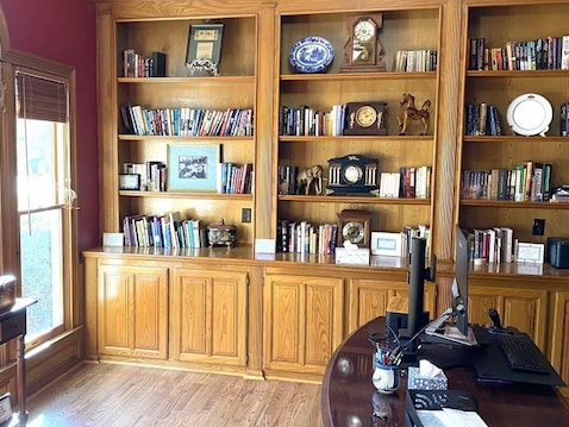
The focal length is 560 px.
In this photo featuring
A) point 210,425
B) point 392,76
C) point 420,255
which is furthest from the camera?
point 392,76

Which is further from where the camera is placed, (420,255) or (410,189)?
(410,189)

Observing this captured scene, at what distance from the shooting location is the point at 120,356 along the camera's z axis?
3.99 metres

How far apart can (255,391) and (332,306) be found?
75 centimetres

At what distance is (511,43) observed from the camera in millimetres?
3773

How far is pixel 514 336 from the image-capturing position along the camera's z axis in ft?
7.79

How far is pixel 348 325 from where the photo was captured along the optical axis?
3705 mm

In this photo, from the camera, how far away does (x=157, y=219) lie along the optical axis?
413cm

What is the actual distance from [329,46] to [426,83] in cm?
73

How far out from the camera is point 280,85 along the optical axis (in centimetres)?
396

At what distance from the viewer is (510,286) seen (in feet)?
11.6

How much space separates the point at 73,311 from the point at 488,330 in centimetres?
276

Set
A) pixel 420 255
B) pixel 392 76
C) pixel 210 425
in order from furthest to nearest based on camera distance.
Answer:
pixel 392 76 > pixel 210 425 > pixel 420 255

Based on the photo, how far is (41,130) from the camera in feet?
11.4

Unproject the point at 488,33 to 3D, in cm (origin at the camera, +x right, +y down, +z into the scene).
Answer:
(139, -123, 390)

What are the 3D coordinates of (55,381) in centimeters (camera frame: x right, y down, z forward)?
(-151, 111, 360)

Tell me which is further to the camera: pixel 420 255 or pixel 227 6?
pixel 227 6

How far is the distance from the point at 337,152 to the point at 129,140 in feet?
5.30

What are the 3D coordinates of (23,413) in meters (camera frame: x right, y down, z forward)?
(-1.40, 1.07, 2.92)

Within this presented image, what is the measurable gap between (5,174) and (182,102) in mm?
1622

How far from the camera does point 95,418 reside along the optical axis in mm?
3148

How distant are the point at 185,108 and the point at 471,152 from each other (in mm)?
2091
